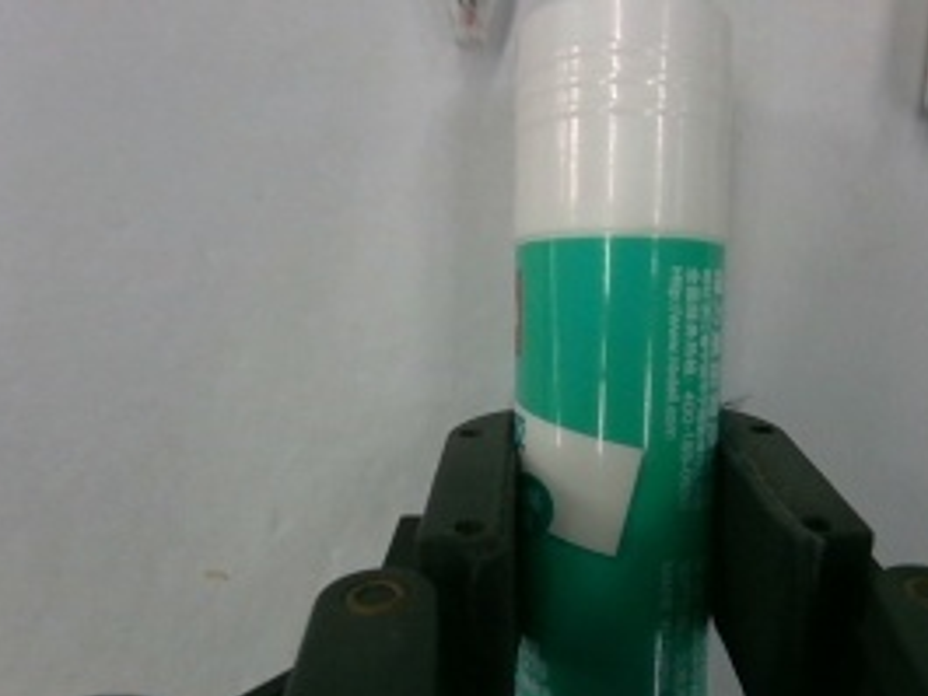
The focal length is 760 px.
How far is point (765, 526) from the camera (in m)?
0.074
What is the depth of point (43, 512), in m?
0.117
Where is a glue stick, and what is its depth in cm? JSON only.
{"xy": [621, 71], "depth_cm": 7.3}
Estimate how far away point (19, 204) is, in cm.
11.2
